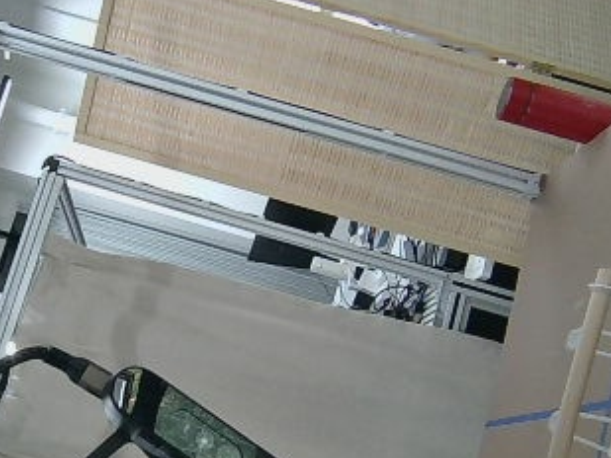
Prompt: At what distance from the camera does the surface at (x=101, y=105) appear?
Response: 1.96 m.

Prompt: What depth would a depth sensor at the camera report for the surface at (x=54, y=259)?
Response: 1.98 m.

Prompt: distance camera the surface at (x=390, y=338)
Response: 2.02 m.

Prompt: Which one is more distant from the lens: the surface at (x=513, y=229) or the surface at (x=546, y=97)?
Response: The surface at (x=513, y=229).

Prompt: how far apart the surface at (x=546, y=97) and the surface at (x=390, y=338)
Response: 0.78 m.

